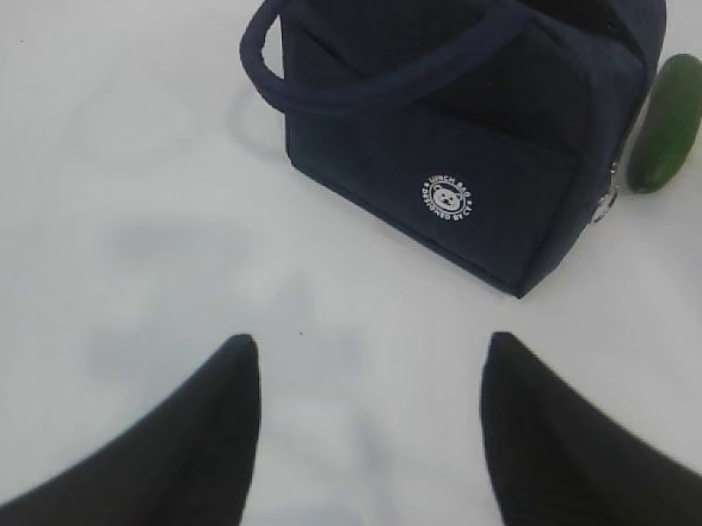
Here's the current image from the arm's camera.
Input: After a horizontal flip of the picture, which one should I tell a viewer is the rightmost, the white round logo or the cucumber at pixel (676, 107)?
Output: The white round logo
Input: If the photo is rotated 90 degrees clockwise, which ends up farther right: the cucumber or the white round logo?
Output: The cucumber
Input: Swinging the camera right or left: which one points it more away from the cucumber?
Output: Left
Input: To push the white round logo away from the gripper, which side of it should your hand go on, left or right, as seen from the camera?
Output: Left
